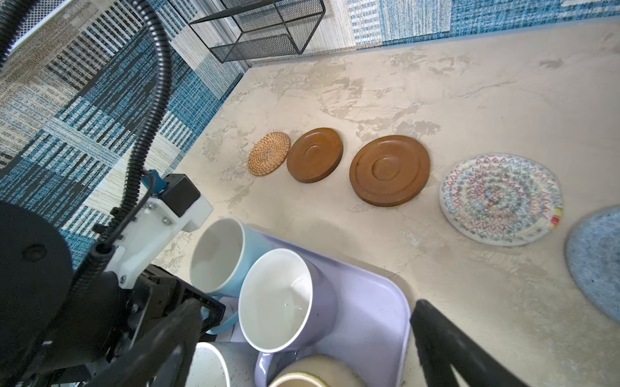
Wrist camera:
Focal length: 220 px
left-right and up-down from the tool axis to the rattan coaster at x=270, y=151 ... 7 centimetres to the left, 5 centimetres down
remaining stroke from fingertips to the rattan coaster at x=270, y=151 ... 39 centimetres
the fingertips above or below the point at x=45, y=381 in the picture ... above
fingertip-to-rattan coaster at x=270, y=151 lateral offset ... 7 centimetres to the left
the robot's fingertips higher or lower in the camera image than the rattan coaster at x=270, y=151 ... lower
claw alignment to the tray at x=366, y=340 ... 7 centimetres to the right, 15 centimetres down
